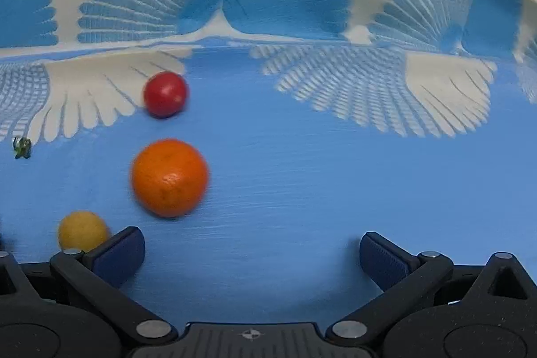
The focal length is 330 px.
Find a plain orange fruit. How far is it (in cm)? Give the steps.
Pixel: (170, 174)
Edges: (142, 150), (197, 204)
Size in pixels = √((197 - 142)² + (204 - 150)²) = 77 px
Actual size ≈ 3.6 cm
Distance = focal length · actual size / size in pixels = 330 · 3.6 / 77 = 15.4 cm
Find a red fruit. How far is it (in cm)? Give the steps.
Pixel: (165, 96)
Edges: (144, 102), (186, 85)
Size in pixels = √((186 - 144)² + (102 - 85)²) = 45 px
Actual size ≈ 3.0 cm
Distance = focal length · actual size / size in pixels = 330 · 3.0 / 45 = 22.0 cm
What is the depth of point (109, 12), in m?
0.272
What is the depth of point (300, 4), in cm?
29.4
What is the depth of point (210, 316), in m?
0.121
